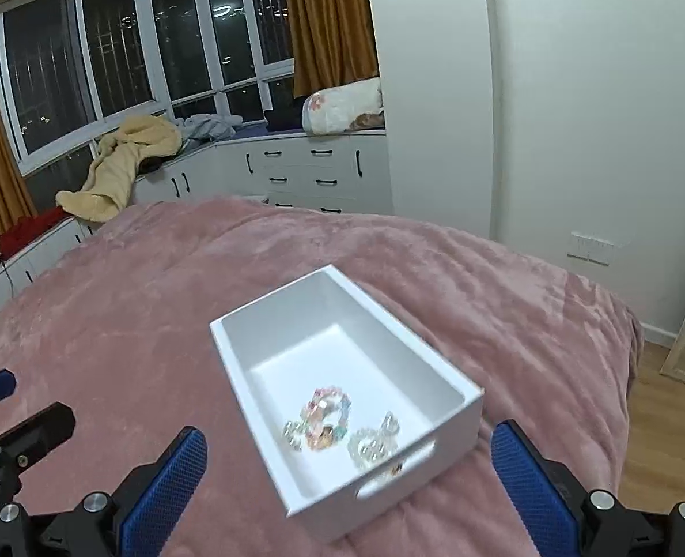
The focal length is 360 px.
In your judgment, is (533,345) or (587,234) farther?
(587,234)

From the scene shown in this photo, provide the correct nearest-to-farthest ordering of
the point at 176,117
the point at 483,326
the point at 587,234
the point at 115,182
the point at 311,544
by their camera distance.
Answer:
1. the point at 311,544
2. the point at 483,326
3. the point at 587,234
4. the point at 115,182
5. the point at 176,117

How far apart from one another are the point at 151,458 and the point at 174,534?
4.84 inches

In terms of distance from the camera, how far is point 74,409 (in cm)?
43.9

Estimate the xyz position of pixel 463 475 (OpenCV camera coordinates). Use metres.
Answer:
(0.118, 0.189, 0.291)

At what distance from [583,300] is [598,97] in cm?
81.6

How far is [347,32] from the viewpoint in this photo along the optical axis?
1.765 m

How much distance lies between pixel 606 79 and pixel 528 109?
0.999ft

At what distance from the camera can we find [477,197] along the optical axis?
1.116 m

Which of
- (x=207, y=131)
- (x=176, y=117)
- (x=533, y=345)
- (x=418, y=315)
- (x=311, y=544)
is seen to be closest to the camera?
(x=311, y=544)

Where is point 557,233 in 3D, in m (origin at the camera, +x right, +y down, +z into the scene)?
(0.778, -0.186, 1.116)

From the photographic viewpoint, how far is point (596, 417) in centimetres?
28.3

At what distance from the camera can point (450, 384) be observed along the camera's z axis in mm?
284

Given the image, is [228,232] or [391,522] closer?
[391,522]

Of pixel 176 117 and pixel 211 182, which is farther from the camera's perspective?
pixel 176 117

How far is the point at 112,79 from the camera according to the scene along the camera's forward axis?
1.897 metres

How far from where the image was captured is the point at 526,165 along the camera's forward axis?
105.7cm

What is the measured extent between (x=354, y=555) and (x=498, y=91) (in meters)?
1.187

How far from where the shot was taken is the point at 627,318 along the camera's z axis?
430 mm

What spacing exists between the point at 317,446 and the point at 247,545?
0.138m

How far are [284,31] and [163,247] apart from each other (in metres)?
2.109

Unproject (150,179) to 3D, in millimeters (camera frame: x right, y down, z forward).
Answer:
(-1130, -619, 1820)

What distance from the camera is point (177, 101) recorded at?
240.2 cm
